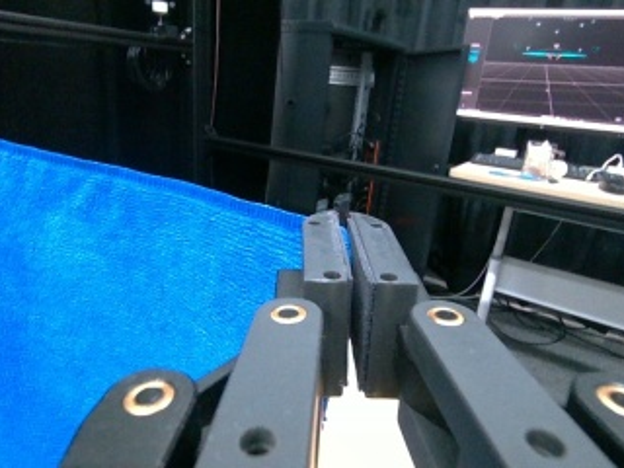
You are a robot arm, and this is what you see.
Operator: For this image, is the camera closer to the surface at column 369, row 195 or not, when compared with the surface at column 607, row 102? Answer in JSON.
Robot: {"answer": false}
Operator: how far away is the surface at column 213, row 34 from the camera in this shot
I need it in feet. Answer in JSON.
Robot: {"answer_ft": 4.7}
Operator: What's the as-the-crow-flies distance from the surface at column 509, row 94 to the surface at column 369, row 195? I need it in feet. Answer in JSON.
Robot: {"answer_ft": 2.8}
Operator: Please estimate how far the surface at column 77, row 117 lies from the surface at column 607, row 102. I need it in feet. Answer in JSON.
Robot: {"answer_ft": 5.3}
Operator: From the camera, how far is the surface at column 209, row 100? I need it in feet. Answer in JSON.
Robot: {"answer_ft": 4.9}
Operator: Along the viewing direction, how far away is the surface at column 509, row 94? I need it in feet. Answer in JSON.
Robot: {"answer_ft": 4.7}
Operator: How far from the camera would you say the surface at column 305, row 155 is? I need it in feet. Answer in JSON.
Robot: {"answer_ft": 4.2}
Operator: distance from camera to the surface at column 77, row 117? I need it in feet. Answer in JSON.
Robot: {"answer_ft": 4.1}
